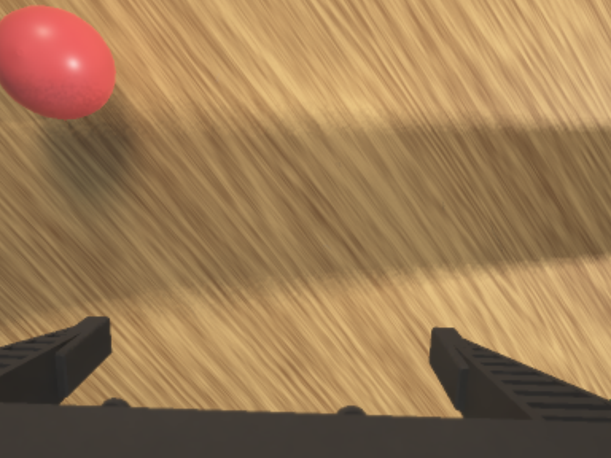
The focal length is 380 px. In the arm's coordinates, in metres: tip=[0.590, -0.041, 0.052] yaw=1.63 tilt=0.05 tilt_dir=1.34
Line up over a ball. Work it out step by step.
Ball: pixel (51, 62)
Going straight down, the gripper lands at: (278, 264)
Error right in the image ≈ -0.076 m
Error up in the image ≈ 0.081 m
Image right, in the arm's axes = (cos(yaw), sin(yaw)) = (cos(1.63), sin(1.63)) = (-0.059, 0.998)
Image up, in the arm's axes = (-sin(yaw), cos(yaw)) = (-0.998, -0.059)
Move = error right × image right + error up × image up = -0.076 × (-0.059, 0.998) + 0.081 × (-0.998, -0.059) = (-0.076, -0.081) m
New position = tip + move = (0.590, -0.041) + (-0.076, -0.081) = (0.514, -0.122) m
Distance to move = √((-0.076)² + (-0.081)²) = 0.111 m
Already lined up (within 0.02 m)? 0.111 ≥ 0.02, so no
